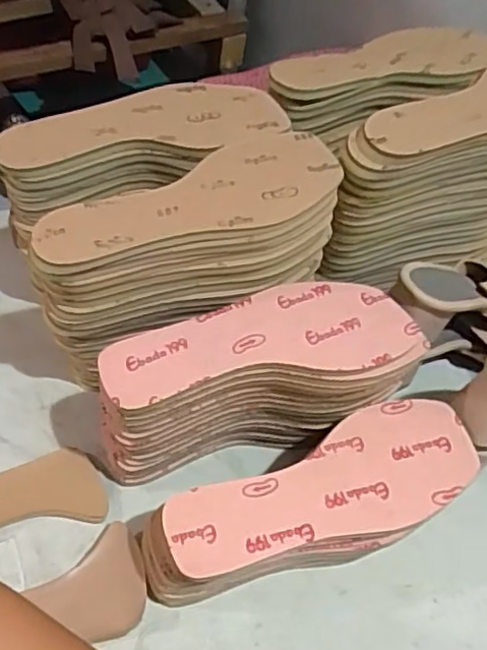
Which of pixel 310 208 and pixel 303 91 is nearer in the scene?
pixel 310 208

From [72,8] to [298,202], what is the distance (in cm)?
66.7

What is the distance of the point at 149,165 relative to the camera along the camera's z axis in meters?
0.506

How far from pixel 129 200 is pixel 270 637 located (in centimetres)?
33.6

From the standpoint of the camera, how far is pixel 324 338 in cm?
46.5

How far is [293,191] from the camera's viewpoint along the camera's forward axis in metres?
0.466

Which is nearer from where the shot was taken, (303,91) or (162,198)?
(162,198)

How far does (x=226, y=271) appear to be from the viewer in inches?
18.63

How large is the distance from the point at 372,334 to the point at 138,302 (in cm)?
17.4

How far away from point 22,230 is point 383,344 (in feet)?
1.023

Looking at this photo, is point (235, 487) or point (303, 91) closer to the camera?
point (235, 487)

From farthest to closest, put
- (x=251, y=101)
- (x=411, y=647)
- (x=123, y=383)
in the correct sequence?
(x=251, y=101) → (x=411, y=647) → (x=123, y=383)

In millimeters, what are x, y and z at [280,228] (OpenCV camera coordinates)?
(23, -70, 455)

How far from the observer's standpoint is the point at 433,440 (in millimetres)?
491

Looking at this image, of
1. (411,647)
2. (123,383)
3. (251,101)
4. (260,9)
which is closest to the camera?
(123,383)

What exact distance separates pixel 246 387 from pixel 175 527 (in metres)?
0.115

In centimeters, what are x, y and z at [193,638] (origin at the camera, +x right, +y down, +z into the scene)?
(-3.9, 23.1, 45.6)

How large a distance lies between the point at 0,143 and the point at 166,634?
398mm

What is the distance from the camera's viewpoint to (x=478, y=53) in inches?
24.26

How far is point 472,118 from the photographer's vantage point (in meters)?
0.518

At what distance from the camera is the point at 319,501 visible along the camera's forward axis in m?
0.445

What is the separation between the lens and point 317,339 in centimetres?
46.4

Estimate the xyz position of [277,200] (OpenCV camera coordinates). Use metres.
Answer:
(0.021, -0.090, 0.459)
